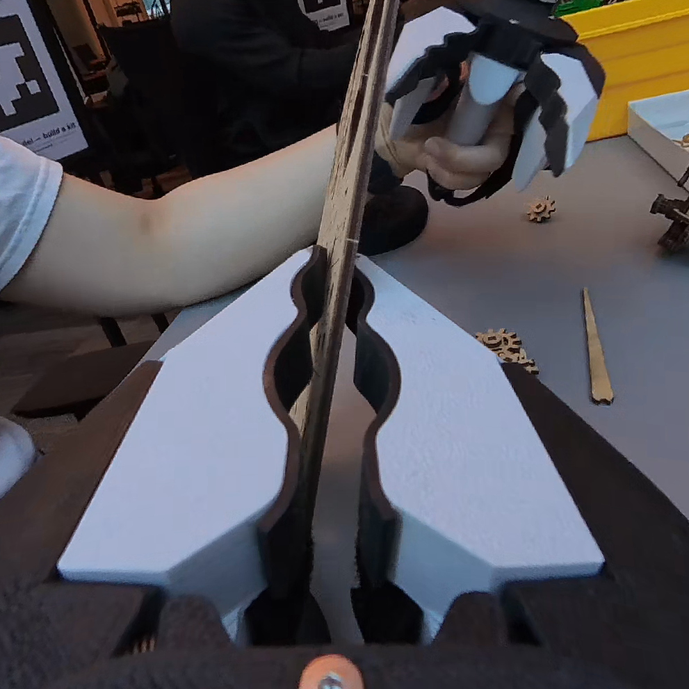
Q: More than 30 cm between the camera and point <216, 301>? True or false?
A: True.
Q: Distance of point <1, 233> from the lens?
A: 39.3 cm.
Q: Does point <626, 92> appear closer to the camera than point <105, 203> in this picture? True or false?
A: False.
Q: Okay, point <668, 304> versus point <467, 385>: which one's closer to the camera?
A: Point <467, 385>.
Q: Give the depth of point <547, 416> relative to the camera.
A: 8.6 cm.
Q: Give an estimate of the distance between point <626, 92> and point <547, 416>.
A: 56.9 cm.
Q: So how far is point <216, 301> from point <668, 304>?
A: 32.1 cm.
